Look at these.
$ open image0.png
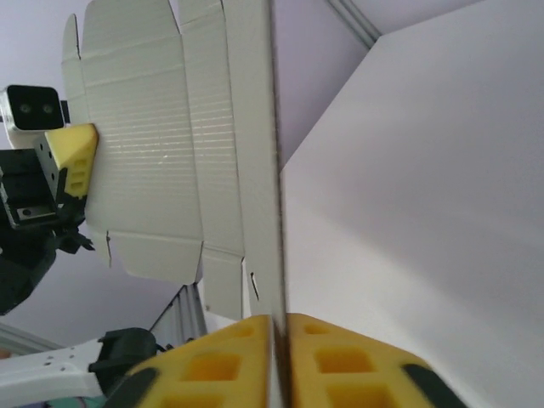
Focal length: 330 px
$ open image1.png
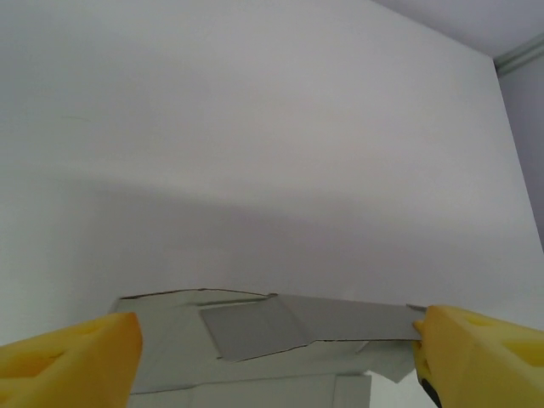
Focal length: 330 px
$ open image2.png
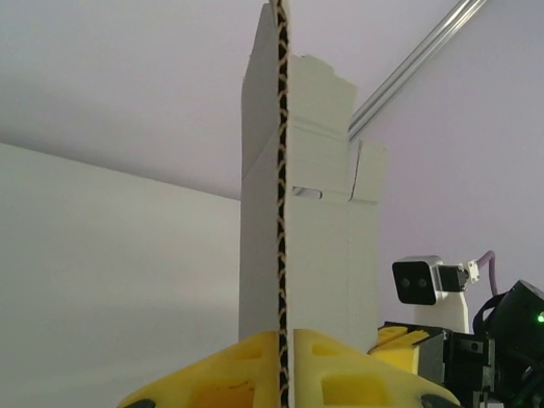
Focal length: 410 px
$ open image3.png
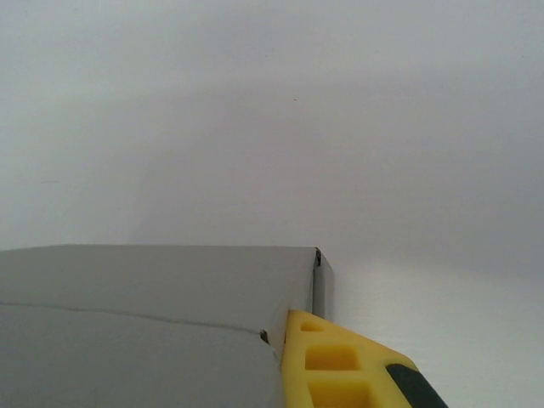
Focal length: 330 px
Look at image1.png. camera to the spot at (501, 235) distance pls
59.2 cm
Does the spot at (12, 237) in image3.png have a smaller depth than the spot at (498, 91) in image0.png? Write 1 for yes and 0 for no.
1
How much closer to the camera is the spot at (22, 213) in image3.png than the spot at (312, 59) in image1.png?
16.8 cm
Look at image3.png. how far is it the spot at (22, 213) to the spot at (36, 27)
18.9 cm
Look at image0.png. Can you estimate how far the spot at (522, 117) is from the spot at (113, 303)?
86.6 cm
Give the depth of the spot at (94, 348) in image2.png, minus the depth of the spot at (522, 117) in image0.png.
9.1 cm
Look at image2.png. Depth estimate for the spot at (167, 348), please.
49.1 cm
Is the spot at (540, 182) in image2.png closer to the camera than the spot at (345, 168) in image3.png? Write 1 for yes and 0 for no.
0
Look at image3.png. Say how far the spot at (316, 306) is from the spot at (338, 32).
18.0 cm
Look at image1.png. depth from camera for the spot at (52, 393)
6.0 cm
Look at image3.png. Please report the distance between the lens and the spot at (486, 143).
18.2 cm
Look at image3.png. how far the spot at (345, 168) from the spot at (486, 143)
7.7 cm
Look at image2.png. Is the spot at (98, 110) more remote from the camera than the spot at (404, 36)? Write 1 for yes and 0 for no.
0
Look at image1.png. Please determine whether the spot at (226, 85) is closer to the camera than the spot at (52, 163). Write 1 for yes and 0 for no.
0
